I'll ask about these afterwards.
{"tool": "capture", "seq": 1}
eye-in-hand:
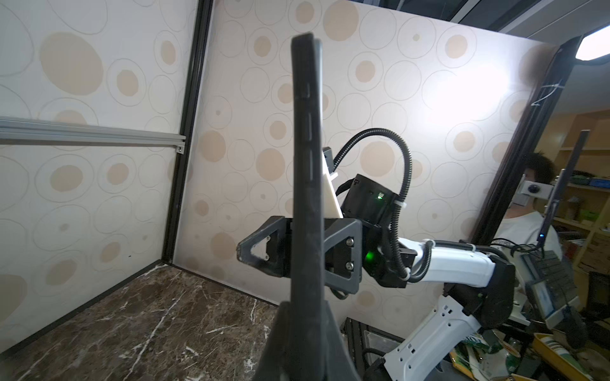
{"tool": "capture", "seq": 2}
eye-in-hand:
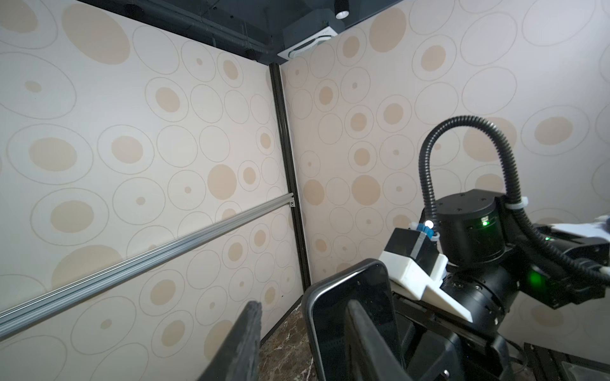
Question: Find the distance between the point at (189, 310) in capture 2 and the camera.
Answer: 0.595m from the camera.

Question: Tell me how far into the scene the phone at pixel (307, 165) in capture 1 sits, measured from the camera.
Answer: Roughly 0.075m from the viewpoint.

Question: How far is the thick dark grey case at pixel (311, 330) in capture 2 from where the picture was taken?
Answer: Its depth is about 0.138m.

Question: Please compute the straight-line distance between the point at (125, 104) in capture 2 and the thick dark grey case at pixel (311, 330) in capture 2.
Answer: Around 0.601m, point to point.

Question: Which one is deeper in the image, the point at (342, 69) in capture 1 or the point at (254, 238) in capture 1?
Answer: That's the point at (342, 69) in capture 1.

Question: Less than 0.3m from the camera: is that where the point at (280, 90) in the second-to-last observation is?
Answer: no

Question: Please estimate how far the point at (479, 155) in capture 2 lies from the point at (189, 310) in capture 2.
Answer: Straight line: 0.885m.

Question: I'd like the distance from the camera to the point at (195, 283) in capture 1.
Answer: I'd estimate 0.731m.

